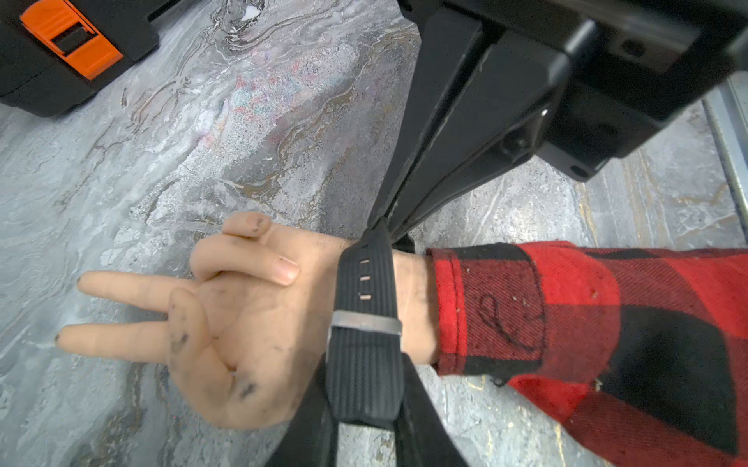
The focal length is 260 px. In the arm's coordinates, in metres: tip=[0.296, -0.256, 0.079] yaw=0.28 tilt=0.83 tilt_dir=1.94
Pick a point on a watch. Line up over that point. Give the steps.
Watch: pixel (364, 292)
Where the gripper would land: (368, 368)
Offset right in the image ≈ 0.000 m
Offset up in the image ≈ 0.024 m
Image right, in the arm's axes = (cos(yaw), sin(yaw)) = (cos(0.28), sin(0.28)) = (0.961, 0.276)
Image up, in the arm's axes = (-sin(yaw), cos(yaw)) = (-0.276, 0.961)
Move = offset right · image right + offset up · image up = 0.000 · (0.961, 0.276) + 0.024 · (-0.276, 0.961) = (-0.007, 0.023) m
New position = tip + move = (0.296, -0.256) + (-0.007, 0.023) = (0.289, -0.233) m
Distance to move = √((-0.007)² + 0.023²) = 0.024 m
Lined up to begin with (within 0.02 m)? 0.024 ≥ 0.02, so no
